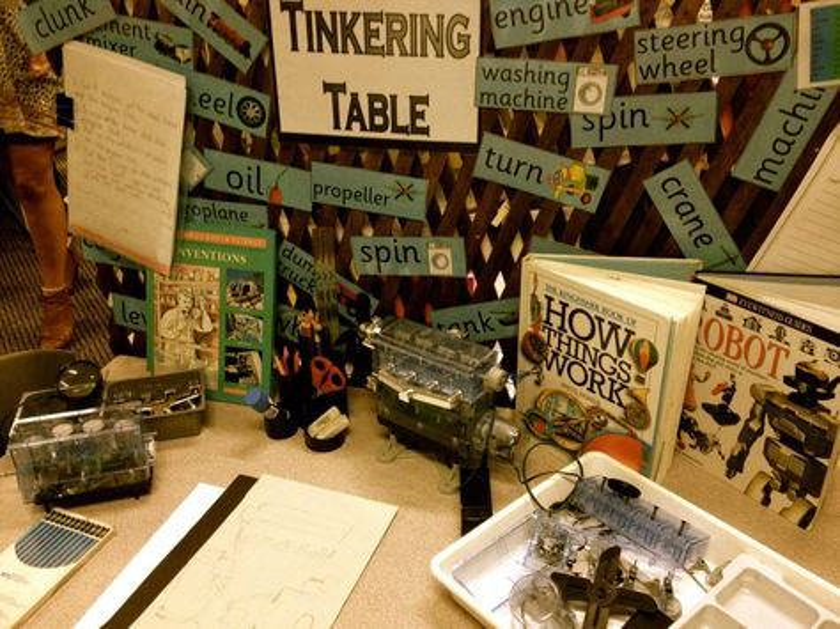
Quick check: how far is the clear plastic box at pixel (80,458) from the book cover at pixel (605,357) (meters)?
Answer: 0.62
Quick check: how far is the point at (638,380) from the white paper sheet at pixel (124,153) (meters)?
Answer: 0.70
Quick check: how far is the point at (676,126) from the point at (211,461) (meters)?
Answer: 0.68
